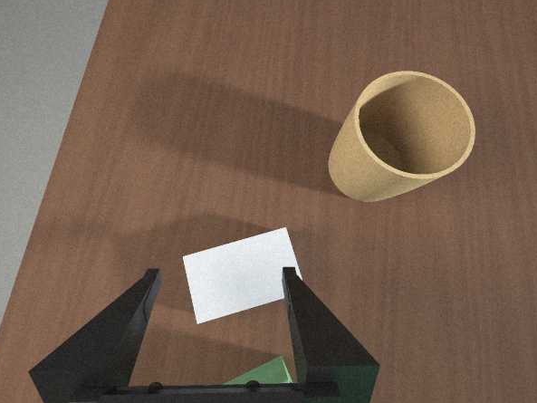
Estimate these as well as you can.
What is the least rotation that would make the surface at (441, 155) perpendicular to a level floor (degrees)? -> 1°
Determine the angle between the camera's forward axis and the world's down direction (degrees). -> 13°
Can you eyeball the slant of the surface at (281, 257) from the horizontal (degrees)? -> 0°
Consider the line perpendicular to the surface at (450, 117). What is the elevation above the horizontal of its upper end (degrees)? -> 0°
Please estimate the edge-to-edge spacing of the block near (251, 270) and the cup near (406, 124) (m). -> 0.06 m
